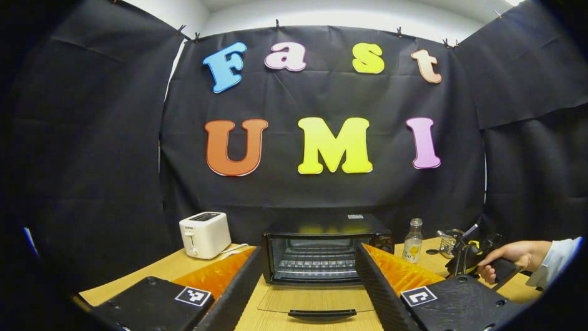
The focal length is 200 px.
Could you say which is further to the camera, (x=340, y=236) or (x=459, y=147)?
(x=459, y=147)

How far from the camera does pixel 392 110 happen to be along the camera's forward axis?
801mm

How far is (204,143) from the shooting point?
2.787 feet

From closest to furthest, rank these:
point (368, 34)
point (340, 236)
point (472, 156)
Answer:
1. point (340, 236)
2. point (472, 156)
3. point (368, 34)

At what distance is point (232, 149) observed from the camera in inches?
33.29

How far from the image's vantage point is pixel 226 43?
874 mm

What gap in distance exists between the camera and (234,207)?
0.830 metres

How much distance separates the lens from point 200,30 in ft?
3.129

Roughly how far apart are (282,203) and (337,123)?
0.452 m

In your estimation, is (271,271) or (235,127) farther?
(235,127)

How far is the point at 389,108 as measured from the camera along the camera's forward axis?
80.6 cm

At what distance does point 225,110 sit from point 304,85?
383mm

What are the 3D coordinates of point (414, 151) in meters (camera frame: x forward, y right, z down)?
(0.775, 0.539, -0.072)

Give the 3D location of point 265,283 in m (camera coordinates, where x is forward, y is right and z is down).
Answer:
(0.467, -0.088, 0.374)

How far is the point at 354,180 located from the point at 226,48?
1.017m

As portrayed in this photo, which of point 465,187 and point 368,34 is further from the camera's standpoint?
point 368,34

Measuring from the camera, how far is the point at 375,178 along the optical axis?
796 mm

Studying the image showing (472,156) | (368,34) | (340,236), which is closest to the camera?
(340,236)

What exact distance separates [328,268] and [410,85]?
97.1 cm

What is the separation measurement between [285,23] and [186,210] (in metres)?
1.297

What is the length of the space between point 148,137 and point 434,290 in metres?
1.053

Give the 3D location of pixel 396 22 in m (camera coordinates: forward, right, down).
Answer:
(0.841, 0.634, -1.073)

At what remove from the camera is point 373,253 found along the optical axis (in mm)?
118
